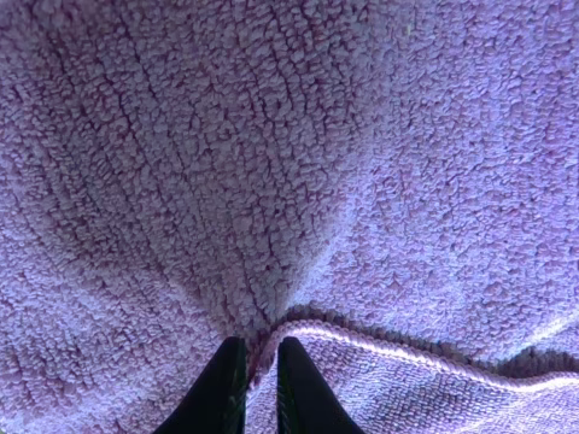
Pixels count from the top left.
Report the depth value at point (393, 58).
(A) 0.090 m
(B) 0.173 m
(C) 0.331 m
A
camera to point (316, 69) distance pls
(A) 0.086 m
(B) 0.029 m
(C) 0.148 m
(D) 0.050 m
A
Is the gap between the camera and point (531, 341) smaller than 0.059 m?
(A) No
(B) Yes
A
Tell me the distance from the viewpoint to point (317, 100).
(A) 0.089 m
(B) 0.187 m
A
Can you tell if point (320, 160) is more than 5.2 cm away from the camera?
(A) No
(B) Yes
B
